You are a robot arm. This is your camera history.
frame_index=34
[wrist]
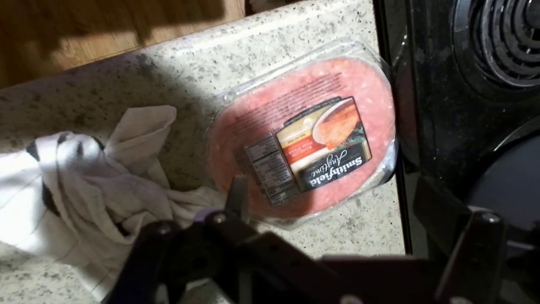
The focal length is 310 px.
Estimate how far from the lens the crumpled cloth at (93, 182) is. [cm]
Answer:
26.0 centimetres
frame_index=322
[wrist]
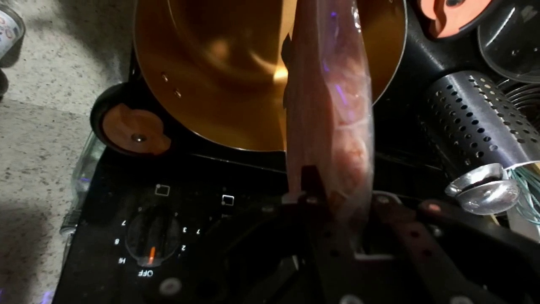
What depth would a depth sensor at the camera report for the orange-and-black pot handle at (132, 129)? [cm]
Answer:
27.4 centimetres
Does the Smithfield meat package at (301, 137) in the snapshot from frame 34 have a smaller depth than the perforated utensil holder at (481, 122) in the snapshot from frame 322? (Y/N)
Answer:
Y
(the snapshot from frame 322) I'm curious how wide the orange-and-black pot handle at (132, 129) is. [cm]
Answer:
5.4 centimetres
